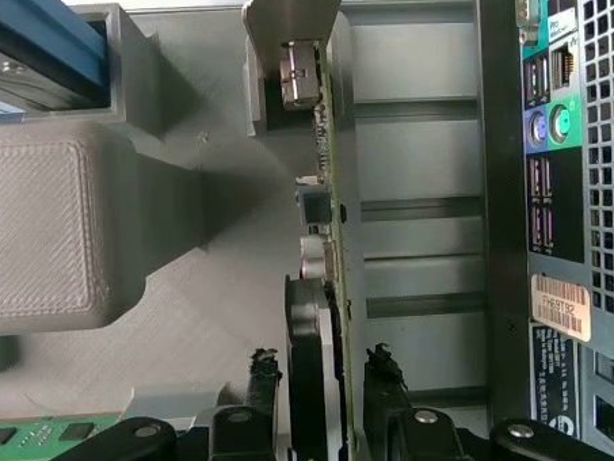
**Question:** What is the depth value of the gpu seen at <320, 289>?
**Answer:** 14.2 centimetres.

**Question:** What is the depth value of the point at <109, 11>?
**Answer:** 16.4 centimetres.

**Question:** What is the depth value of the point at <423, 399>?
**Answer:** 22.3 centimetres.

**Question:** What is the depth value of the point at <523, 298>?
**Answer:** 20.6 centimetres.

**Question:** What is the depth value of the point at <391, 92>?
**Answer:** 21.5 centimetres.

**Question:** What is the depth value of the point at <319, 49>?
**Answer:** 12.8 centimetres.

